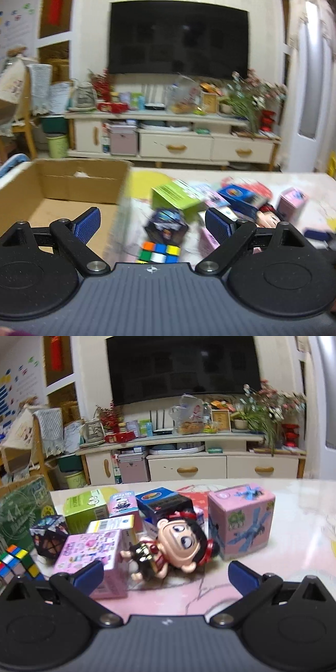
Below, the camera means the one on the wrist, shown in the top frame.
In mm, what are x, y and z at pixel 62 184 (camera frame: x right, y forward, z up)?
(-239, 390, -38)

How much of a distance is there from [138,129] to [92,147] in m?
0.39

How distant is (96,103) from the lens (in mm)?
1358

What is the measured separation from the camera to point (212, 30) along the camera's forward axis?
1195 mm

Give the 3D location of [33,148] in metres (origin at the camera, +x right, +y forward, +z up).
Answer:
(-1.079, 1.279, 0.158)

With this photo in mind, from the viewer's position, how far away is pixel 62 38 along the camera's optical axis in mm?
1240

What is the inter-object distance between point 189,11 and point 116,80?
849mm

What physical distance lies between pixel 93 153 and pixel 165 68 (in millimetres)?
873

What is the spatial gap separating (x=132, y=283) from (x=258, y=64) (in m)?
1.76

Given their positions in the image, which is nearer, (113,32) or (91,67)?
(113,32)

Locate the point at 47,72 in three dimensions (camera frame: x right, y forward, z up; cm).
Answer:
(-97.6, 120.4, 78.7)

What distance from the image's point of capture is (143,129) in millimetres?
1333

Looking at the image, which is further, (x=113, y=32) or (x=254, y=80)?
(x=254, y=80)

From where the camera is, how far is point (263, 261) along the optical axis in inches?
2.33

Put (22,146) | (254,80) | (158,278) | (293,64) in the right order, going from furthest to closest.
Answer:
(22,146) → (254,80) → (293,64) → (158,278)

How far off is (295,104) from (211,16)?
3.074 ft

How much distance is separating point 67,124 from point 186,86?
0.97m

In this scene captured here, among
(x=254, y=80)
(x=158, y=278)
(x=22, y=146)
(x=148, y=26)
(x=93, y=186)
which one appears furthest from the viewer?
(x=22, y=146)

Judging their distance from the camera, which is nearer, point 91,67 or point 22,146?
point 91,67

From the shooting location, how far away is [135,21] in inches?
46.31

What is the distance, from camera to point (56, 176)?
15.09 inches

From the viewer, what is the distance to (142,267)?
6.0 centimetres

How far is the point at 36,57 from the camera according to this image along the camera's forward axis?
1.30 m
